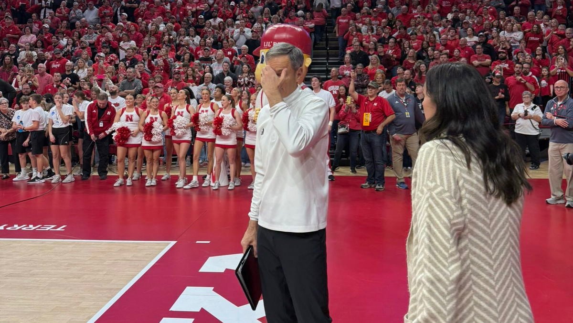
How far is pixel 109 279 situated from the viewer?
4.74 meters

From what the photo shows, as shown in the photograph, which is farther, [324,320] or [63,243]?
[63,243]

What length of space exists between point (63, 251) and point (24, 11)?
17.1m

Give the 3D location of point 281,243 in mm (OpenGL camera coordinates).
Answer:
(-27, -399, -2480)

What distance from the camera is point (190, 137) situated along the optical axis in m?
9.80

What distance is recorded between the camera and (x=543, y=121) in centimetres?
771

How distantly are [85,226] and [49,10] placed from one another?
596 inches

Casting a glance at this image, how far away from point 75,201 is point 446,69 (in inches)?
309

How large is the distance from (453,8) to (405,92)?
8.43m

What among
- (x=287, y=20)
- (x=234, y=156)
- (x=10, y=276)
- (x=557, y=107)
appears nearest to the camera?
(x=10, y=276)

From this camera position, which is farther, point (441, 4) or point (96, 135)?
point (441, 4)

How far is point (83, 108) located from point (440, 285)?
10630 millimetres

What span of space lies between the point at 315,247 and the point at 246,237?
425 mm

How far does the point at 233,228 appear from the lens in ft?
21.3

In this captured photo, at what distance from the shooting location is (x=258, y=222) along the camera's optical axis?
266 centimetres

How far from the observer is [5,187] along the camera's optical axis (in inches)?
386

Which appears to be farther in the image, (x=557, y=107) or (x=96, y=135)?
(x=96, y=135)

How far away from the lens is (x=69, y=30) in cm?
1803

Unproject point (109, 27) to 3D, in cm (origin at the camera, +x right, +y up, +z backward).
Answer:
(-597, 449, -1722)

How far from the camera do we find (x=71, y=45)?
52.9 ft

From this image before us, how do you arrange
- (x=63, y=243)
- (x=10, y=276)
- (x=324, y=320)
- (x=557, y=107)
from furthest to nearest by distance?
(x=557, y=107)
(x=63, y=243)
(x=10, y=276)
(x=324, y=320)

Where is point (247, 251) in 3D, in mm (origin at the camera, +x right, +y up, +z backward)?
(-204, -473, -2689)

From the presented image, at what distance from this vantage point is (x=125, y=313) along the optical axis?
397 centimetres
